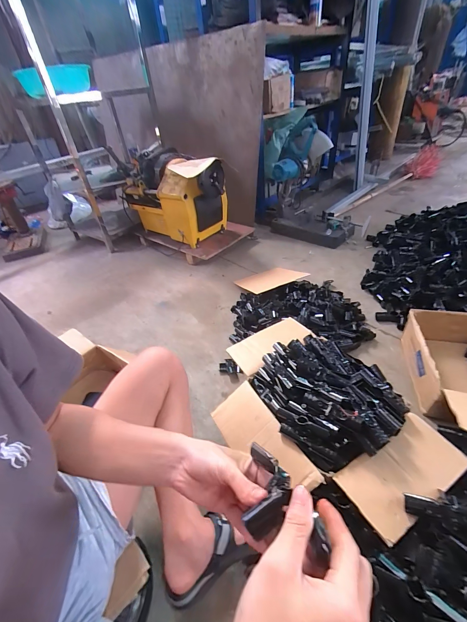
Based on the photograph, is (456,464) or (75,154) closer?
(456,464)

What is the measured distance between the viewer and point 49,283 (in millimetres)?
1615

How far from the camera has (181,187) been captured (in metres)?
1.39

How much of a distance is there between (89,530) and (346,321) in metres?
0.96

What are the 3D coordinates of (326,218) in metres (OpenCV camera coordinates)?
(0.551, -0.544, 1.680)

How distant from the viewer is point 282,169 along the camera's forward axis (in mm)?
1557

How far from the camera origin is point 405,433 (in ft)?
2.10

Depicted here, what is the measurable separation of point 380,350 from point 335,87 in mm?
1722

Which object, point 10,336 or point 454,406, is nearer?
point 10,336

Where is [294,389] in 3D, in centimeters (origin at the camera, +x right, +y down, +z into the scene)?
(15.0, 19.5, 70.0)

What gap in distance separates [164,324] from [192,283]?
11.59 inches

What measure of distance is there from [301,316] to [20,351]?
33.34 inches

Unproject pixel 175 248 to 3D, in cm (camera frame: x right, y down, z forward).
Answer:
(-33.8, -36.0, 164.9)

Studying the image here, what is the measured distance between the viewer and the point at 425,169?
7.471ft

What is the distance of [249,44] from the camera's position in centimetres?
132.9

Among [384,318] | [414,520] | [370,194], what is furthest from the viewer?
[370,194]

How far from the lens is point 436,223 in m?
1.41

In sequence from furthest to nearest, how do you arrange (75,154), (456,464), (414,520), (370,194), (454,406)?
1. (370,194)
2. (75,154)
3. (454,406)
4. (456,464)
5. (414,520)

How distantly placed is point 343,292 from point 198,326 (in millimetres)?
657

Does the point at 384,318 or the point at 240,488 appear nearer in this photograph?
the point at 240,488

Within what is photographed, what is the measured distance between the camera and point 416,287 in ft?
3.70

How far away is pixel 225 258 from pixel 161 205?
44.5 centimetres

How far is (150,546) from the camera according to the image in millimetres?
637
